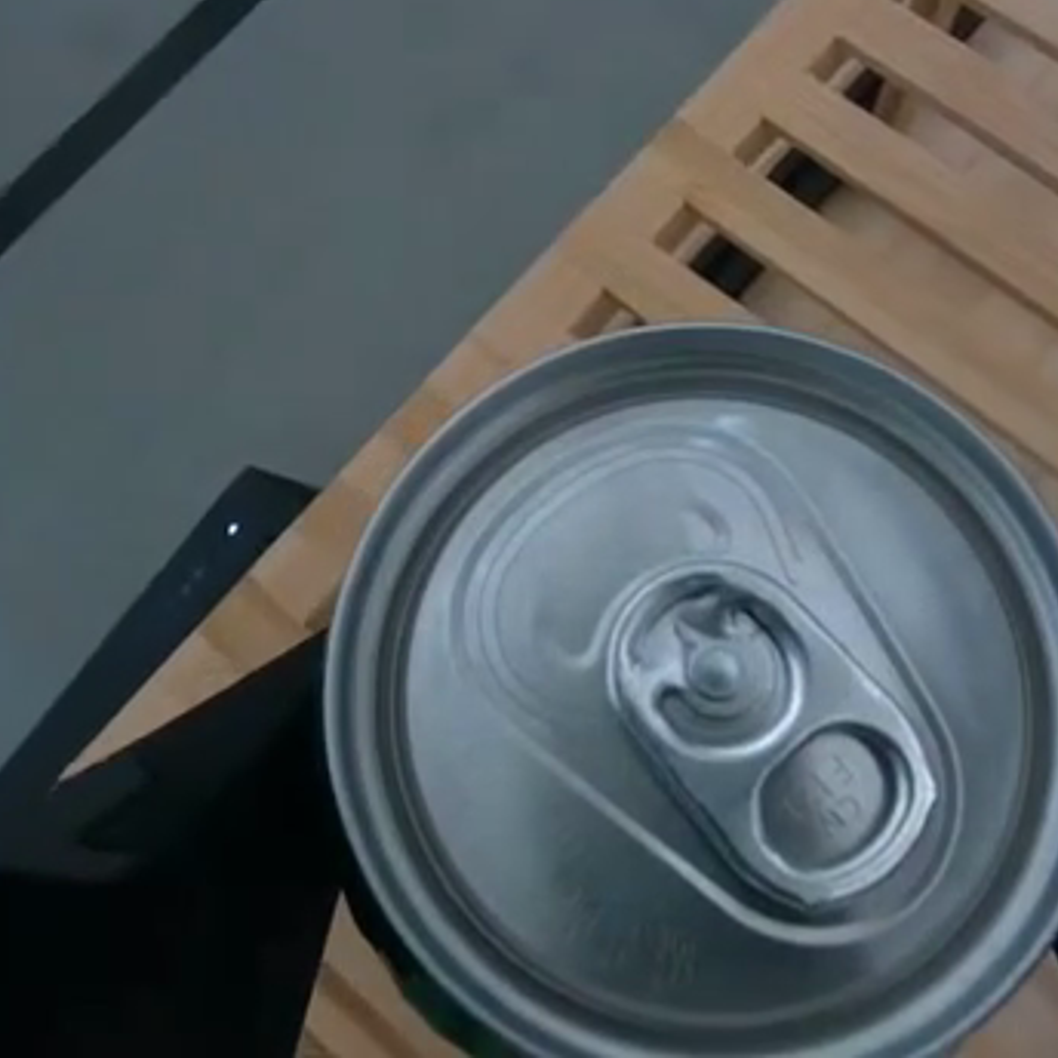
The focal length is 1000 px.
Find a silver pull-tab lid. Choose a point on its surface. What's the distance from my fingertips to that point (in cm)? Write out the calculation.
Where the fingertips would meet: at (698, 689), depth ~ 11.0 cm
Silver pull-tab lid: at (773, 733), depth ~ 6.8 cm
Ahead = object depth - fingertip depth = 6.8 - 11.0 = -4.2 cm
Right of the fingertips ~ 0.1 cm
Down from the fingertips ~ -0.4 cm
Straight-line distance = sqrt(ahead**2 + right**2 + down**2) = sqrt((-4.2)**2 + 0.1**2 + (-0.4)**2) = 4.2 cm
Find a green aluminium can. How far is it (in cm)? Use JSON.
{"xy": [718, 690], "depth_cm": 6.9}
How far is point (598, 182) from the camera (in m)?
1.30
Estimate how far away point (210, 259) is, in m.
1.31
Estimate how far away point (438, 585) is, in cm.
7.5
